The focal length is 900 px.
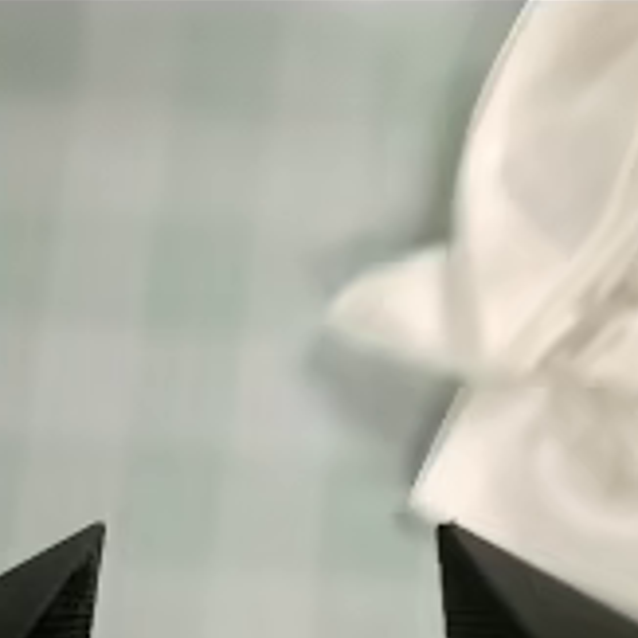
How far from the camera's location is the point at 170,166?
0.368 metres

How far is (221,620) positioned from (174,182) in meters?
0.177

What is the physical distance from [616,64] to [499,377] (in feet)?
0.429

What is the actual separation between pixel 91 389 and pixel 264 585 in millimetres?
104

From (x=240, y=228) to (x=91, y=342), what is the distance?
7.6cm

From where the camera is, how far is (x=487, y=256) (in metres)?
0.368

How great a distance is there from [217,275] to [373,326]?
6.7cm

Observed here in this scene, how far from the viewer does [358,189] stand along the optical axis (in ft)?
1.219

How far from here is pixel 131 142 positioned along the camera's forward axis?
36.8cm

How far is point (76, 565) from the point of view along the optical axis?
0.166m

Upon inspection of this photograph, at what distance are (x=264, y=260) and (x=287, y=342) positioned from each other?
35 millimetres

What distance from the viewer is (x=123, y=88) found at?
37.0 centimetres

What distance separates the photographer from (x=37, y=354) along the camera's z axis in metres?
0.358

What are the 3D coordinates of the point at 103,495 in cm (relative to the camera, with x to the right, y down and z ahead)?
(-8.6, 7.0, 35.0)

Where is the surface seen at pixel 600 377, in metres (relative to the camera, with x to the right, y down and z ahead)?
(0.113, 0.024, 0.368)

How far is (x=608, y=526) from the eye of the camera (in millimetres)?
361

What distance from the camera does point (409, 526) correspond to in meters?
0.355

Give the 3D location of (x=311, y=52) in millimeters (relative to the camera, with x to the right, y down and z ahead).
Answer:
(-4, -108, 374)
